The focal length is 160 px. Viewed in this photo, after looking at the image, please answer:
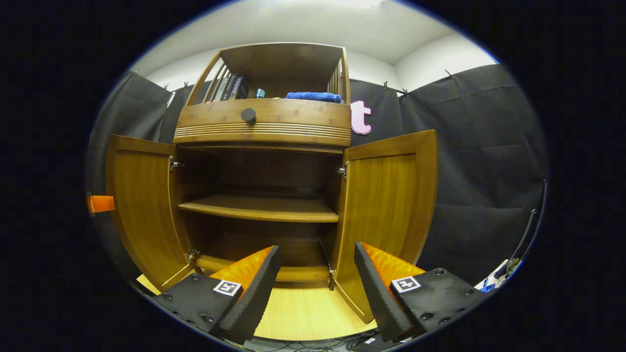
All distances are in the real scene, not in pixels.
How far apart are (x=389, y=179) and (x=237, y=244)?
74.1cm

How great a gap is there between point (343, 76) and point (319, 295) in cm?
98.4

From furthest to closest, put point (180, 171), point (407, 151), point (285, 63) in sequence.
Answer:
point (285, 63) > point (180, 171) > point (407, 151)

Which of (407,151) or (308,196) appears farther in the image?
(308,196)

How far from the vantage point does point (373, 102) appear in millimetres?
1022

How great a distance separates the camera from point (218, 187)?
0.690 m

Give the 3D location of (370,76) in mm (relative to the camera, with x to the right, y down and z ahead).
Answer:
(524, -1078, 1072)

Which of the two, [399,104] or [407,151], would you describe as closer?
[407,151]

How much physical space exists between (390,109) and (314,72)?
28.85 inches

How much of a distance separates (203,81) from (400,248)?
84.4 centimetres

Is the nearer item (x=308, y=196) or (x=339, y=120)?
(x=339, y=120)

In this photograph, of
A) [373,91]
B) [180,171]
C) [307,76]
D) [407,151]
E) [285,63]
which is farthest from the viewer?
[373,91]

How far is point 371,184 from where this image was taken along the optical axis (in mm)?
308

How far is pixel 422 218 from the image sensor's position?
0.569 ft

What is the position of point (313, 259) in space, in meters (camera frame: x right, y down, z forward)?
(-0.001, 0.404, 0.612)

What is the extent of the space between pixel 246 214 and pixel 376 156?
15.17 inches

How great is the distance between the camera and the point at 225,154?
0.690 metres

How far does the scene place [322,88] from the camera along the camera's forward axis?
0.766 meters

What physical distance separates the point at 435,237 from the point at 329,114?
3.344 feet

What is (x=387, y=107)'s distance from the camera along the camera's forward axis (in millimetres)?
1035

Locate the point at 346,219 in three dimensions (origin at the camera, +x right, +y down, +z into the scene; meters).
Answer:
(0.092, 0.127, 0.416)

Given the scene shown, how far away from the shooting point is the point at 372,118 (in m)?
1.027

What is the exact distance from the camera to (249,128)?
38.2 cm
